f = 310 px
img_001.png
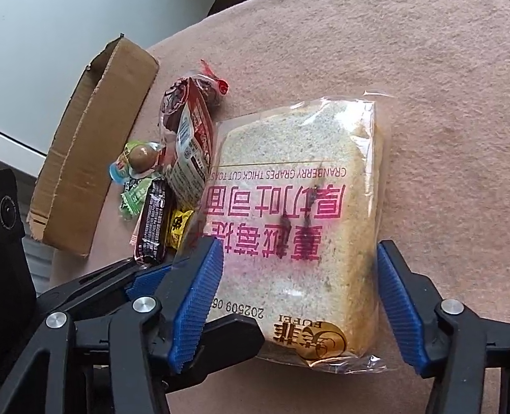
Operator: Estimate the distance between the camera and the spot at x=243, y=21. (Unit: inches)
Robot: approximately 10.2 in
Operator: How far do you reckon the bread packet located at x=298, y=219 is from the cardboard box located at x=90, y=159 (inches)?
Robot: approximately 11.0 in
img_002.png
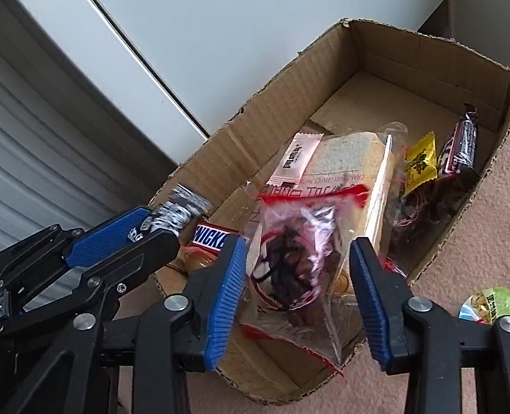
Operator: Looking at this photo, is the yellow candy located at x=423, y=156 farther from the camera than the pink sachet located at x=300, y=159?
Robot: no
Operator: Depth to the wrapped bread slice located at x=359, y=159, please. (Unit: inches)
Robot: approximately 6.7 in
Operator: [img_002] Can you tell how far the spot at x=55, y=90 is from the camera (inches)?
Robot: approximately 10.9 in
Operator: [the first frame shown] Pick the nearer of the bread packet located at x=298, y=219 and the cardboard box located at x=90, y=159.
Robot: the bread packet
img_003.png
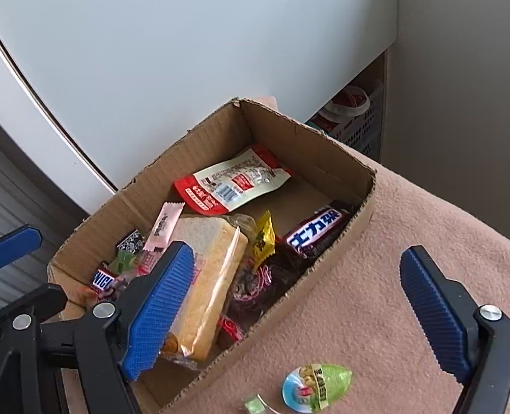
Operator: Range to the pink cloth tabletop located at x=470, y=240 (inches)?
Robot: approximately 8.4 in
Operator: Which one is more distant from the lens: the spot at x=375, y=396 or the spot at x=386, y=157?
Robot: the spot at x=386, y=157
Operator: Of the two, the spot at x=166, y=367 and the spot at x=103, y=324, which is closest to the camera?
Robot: the spot at x=103, y=324
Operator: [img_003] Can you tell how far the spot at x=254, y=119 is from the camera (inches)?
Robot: approximately 11.4 in
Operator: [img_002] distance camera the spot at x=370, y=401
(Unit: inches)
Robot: approximately 6.2 in
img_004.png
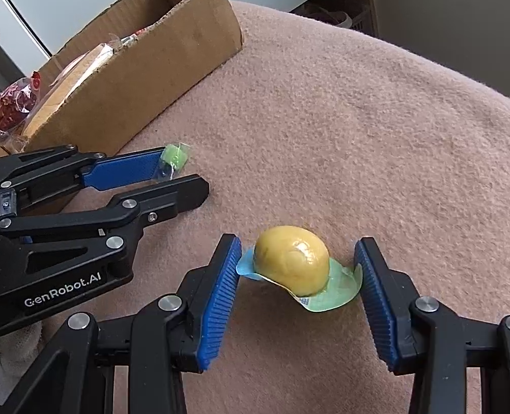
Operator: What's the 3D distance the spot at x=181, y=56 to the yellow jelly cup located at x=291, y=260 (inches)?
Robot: approximately 6.4 in
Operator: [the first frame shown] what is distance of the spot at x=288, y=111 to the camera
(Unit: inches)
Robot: approximately 5.4 in
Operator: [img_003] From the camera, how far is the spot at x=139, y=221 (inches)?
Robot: approximately 11.3 in
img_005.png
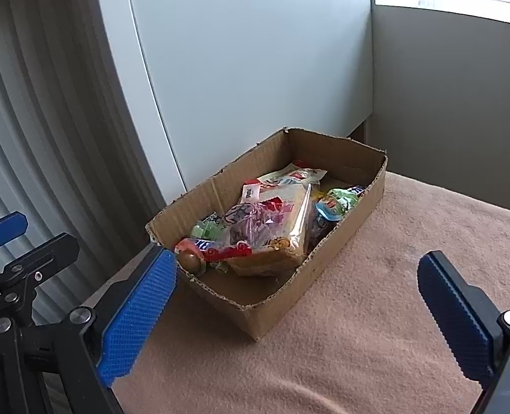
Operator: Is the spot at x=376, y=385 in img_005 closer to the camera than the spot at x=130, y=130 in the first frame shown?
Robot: yes
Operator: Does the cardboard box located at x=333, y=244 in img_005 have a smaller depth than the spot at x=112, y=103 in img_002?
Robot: no
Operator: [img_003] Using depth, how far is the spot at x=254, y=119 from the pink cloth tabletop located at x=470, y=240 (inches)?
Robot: approximately 8.9 in
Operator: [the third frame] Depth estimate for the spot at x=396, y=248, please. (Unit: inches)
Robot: approximately 9.1 in
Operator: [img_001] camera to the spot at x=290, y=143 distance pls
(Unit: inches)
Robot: approximately 5.1 in
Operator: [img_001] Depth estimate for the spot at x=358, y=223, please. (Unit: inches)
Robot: approximately 4.3 in
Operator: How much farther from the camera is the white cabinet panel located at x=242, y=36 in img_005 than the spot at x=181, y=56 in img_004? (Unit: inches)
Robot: 7.9 in
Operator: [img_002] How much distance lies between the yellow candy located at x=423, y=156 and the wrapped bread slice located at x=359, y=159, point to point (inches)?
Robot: approximately 1.6 in
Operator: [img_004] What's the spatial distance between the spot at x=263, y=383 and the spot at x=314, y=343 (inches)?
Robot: approximately 1.1 in
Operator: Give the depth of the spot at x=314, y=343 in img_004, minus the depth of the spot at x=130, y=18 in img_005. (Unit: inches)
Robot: -6.0 in
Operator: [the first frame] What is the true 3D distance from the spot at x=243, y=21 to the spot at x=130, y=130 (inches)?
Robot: approximately 7.1 in
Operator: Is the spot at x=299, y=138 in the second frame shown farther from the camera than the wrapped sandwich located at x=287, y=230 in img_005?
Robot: no
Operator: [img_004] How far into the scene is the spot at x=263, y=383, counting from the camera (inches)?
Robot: approximately 4.4 in
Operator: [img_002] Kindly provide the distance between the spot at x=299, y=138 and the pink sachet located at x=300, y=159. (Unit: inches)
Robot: approximately 0.8 in
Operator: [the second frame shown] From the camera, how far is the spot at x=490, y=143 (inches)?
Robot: approximately 7.2 in
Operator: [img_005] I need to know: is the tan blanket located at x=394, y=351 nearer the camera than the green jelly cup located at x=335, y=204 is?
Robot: yes
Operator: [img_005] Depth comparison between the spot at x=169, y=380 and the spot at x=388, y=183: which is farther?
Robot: the spot at x=388, y=183
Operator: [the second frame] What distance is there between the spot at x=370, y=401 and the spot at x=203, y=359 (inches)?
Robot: approximately 5.8 in
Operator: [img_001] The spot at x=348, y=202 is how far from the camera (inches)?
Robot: approximately 4.4 in
